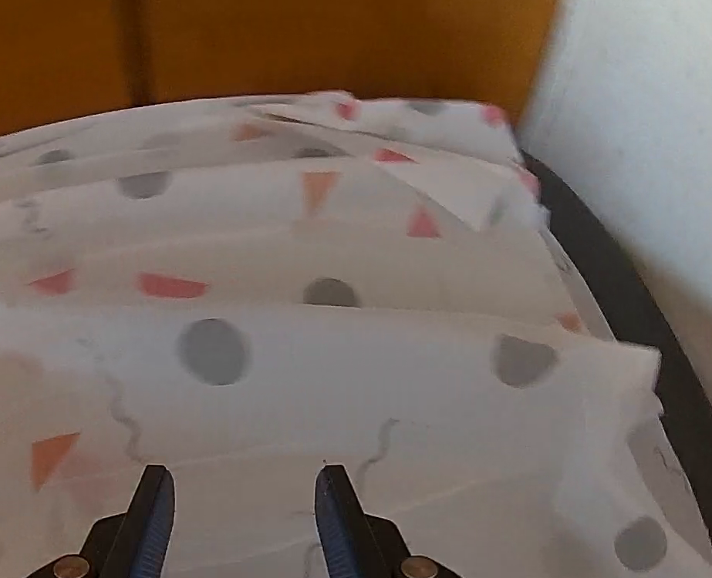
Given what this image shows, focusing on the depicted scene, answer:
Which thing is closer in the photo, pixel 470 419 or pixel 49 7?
pixel 470 419

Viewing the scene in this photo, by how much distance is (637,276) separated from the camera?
36.3cm

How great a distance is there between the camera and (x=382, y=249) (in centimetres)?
29.0

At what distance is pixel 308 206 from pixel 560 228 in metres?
0.21

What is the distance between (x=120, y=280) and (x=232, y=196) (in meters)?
0.08

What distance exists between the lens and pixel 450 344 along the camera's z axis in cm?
19.8

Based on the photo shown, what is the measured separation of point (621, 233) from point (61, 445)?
467 mm

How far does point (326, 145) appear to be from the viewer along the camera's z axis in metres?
0.32

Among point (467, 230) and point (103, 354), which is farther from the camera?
point (467, 230)

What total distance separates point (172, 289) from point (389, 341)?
0.12m

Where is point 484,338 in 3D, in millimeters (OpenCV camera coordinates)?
(55, 20, 198)

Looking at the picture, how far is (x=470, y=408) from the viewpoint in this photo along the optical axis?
201 mm

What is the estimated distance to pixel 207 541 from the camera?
0.17 meters

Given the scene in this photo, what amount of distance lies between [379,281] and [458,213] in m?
0.07

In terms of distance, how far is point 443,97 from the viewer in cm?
42.9

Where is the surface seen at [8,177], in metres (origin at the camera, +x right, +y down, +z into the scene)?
(-0.247, -0.093, 0.275)

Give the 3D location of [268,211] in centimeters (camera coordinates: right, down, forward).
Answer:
(-5.1, -4.7, 27.8)

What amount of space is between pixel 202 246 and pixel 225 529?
0.521 ft

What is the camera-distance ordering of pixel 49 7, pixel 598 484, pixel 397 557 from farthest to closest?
pixel 49 7 → pixel 598 484 → pixel 397 557

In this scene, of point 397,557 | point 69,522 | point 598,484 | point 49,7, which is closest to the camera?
point 397,557

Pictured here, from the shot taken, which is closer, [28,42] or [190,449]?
[190,449]

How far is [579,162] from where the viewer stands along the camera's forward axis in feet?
1.44

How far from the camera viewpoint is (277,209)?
0.28 m
